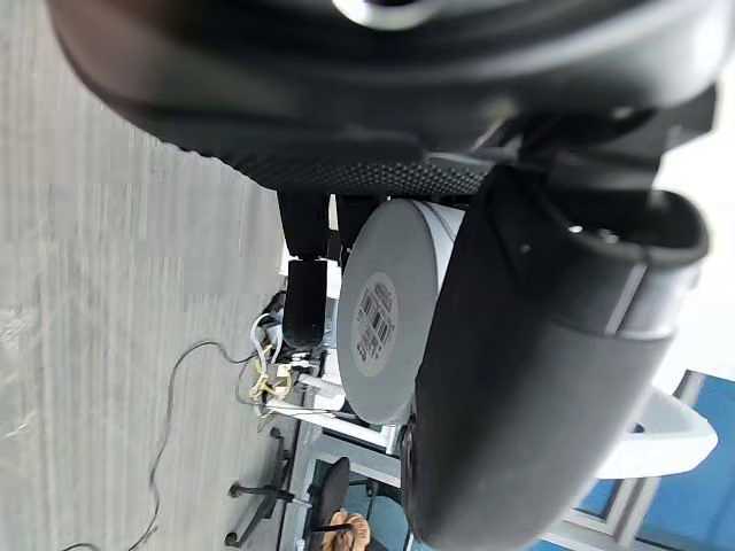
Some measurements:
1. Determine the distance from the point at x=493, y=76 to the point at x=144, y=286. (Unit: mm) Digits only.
1097
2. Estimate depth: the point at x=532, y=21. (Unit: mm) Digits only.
36
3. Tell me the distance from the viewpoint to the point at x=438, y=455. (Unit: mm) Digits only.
62
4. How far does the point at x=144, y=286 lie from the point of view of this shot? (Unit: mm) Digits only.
920
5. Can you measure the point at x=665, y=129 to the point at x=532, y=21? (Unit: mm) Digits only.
22
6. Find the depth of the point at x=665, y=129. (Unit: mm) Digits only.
43
